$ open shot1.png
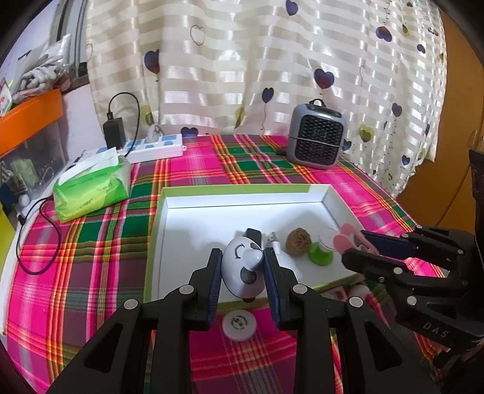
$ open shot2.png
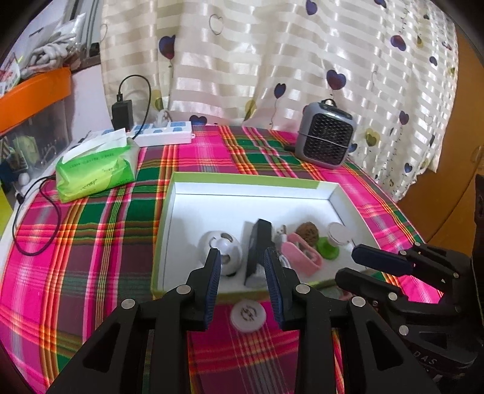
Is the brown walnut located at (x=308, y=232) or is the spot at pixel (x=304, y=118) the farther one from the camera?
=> Depth comparison of the brown walnut located at (x=308, y=232) and the spot at pixel (x=304, y=118): the farther is the spot at pixel (x=304, y=118).
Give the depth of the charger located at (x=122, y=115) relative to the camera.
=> The charger located at (x=122, y=115) lies at roughly 28.5cm from the camera.
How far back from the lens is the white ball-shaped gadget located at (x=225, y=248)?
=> Along the camera's viewing axis, the white ball-shaped gadget located at (x=225, y=248) is 16.4cm out.
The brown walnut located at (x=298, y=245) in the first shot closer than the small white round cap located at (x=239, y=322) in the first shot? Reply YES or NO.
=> NO
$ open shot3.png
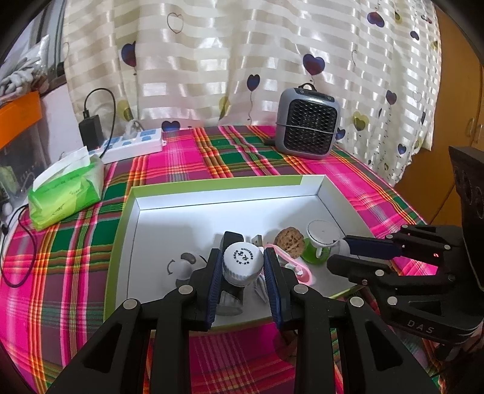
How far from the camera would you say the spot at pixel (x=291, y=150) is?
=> The spot at pixel (x=291, y=150) has a depth from the camera of 33.0cm.
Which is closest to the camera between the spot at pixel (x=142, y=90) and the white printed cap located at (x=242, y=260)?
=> Comparing the spot at pixel (x=142, y=90) and the white printed cap located at (x=242, y=260), the smaller distance from the camera belongs to the white printed cap located at (x=242, y=260).
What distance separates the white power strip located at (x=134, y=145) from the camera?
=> Looking through the camera, the white power strip located at (x=134, y=145) is about 29.1cm away.
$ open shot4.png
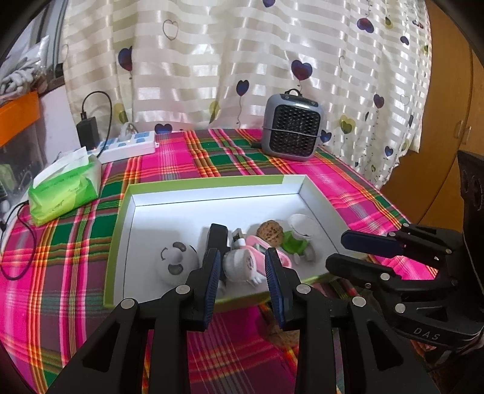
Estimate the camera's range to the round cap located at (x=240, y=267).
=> From the viewpoint of this photo, the round cap located at (x=240, y=267) is 14.0cm away.
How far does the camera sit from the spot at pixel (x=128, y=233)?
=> The distance from the camera to the spot at pixel (x=128, y=233) is 17.8cm.
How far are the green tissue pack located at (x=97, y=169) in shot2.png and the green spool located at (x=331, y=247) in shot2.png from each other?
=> As the crow flies, the green tissue pack located at (x=97, y=169) in shot2.png to the green spool located at (x=331, y=247) in shot2.png is 32.5cm.
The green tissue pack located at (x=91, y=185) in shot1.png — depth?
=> The green tissue pack located at (x=91, y=185) in shot1.png sits 20.9cm from the camera.
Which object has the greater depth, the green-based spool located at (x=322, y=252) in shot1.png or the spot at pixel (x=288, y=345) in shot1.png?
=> Checking the green-based spool located at (x=322, y=252) in shot1.png against the spot at pixel (x=288, y=345) in shot1.png, the farther from the camera turns out to be the green-based spool located at (x=322, y=252) in shot1.png.
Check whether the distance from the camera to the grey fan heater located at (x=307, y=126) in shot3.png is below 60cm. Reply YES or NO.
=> YES
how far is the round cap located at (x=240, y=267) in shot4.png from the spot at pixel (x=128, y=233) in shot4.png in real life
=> The spot at pixel (x=128, y=233) in shot4.png and the round cap located at (x=240, y=267) in shot4.png sit about 13.2cm from each other.
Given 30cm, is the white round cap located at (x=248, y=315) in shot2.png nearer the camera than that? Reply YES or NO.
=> YES
